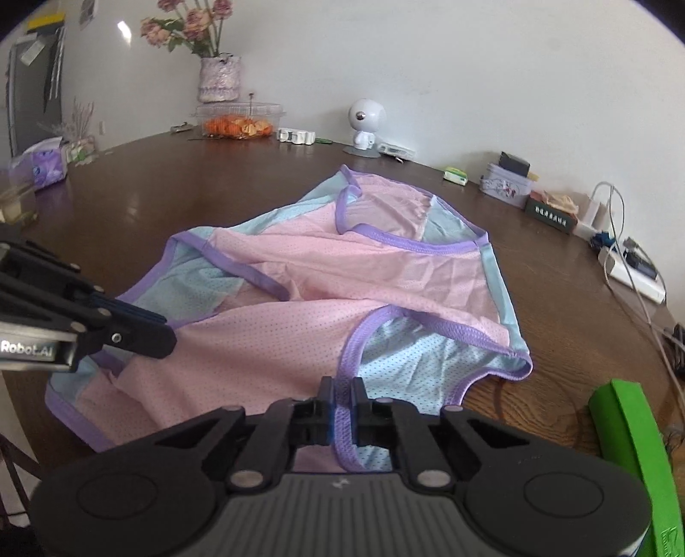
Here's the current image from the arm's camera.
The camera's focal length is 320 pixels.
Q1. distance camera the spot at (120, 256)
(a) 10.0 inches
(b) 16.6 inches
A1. a

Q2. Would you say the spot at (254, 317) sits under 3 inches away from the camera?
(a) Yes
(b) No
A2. b

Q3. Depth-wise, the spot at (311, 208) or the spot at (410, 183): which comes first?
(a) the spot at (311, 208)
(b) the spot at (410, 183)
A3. a

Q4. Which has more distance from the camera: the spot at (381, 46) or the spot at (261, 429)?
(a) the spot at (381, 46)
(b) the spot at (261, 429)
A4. a

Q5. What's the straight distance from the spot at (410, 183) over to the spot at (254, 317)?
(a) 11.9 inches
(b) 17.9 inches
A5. b

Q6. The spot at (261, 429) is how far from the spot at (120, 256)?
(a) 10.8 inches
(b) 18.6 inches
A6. a

